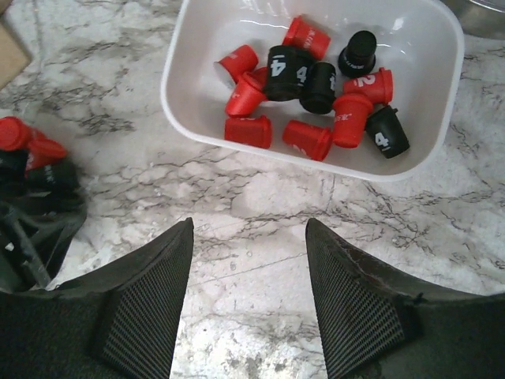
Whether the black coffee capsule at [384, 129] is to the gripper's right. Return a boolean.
True
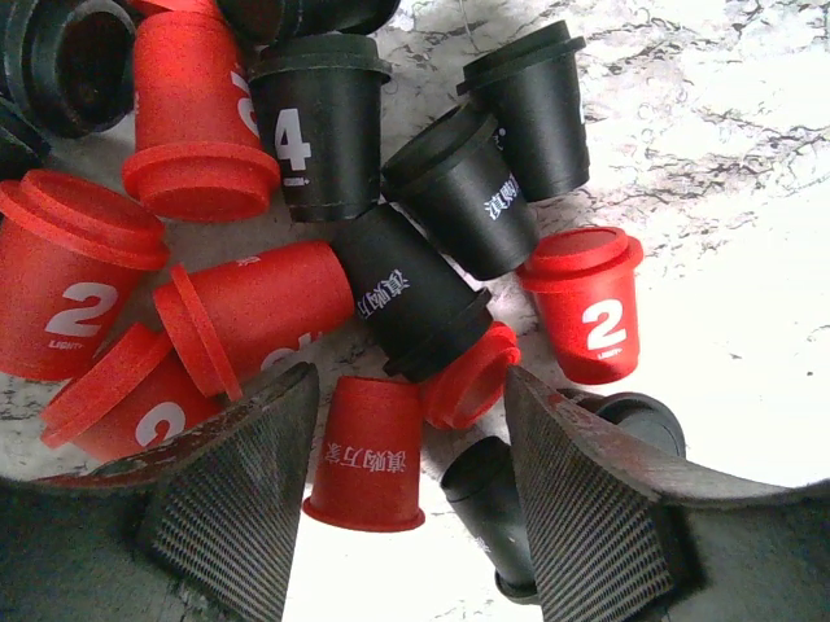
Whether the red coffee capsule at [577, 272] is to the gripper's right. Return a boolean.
True
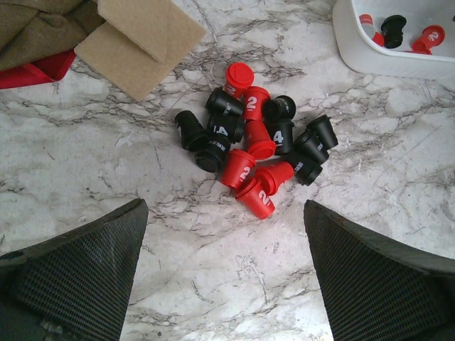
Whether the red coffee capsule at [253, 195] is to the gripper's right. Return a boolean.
True
